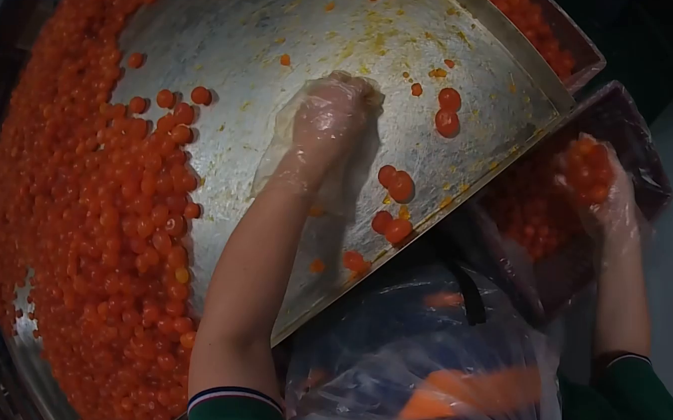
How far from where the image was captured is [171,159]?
1.356 feet

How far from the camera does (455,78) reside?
0.350m

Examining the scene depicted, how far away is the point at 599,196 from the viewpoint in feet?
0.918

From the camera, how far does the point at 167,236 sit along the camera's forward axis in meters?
0.403

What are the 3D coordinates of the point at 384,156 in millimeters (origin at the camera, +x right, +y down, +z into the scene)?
(57, -66, 371)

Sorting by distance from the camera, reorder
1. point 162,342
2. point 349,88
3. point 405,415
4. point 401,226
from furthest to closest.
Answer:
point 162,342
point 401,226
point 349,88
point 405,415

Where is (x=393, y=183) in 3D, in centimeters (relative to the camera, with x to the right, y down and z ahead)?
(6.3, -3.0, 34.3)

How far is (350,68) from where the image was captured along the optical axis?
0.374 m

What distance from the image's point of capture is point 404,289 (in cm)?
39.7

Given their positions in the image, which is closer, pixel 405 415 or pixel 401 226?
pixel 405 415

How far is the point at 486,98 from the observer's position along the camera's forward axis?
342 mm

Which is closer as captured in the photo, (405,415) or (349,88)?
(405,415)

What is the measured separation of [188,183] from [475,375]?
422mm

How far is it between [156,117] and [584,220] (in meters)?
0.661

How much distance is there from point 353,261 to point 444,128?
19.9 cm

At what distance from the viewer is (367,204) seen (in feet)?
1.230

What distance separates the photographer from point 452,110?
0.336 m

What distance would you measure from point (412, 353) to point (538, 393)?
0.342 feet

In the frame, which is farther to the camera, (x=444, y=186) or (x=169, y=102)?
(x=169, y=102)

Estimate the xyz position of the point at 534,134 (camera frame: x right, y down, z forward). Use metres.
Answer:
(0.250, -0.107, 0.330)

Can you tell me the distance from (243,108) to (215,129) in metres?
0.052

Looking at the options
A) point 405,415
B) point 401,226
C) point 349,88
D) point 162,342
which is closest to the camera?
point 405,415

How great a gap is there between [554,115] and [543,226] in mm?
372
